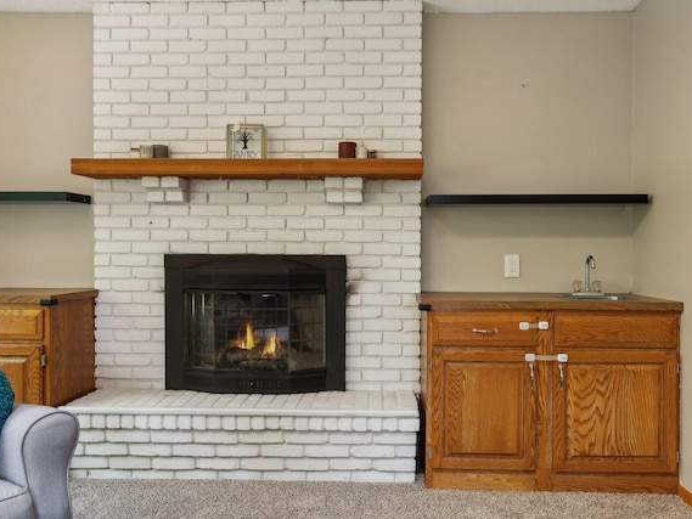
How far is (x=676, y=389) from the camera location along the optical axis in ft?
8.74

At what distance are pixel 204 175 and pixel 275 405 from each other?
3.89ft

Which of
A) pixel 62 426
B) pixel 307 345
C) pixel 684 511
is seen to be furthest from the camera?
pixel 307 345

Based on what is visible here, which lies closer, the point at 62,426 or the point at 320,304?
the point at 62,426

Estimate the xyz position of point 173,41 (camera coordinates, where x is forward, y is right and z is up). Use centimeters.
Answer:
(323, -90, 114)

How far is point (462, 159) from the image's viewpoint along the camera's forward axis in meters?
3.31

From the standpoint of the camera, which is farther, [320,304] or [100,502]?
[320,304]

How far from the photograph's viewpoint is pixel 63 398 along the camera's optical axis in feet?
9.69

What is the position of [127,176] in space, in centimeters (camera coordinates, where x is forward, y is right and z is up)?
(319, -113, 43)

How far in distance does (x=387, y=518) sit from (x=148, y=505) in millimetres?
1010

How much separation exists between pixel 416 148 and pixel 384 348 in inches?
41.3

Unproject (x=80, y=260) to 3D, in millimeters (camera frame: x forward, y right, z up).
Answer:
(3415, -1464, -7)

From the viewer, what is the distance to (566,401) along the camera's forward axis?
107 inches

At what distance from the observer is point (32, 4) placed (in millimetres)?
3305

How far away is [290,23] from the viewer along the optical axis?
3.20 m

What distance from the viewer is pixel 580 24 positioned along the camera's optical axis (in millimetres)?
3276

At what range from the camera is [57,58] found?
134 inches

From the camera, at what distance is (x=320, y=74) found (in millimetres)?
3209

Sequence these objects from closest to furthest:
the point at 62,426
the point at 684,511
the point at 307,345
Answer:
1. the point at 62,426
2. the point at 684,511
3. the point at 307,345

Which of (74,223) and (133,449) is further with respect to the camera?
(74,223)

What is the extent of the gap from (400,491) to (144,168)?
6.38 feet

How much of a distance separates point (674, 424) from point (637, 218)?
1.09 metres

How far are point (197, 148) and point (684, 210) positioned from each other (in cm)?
236
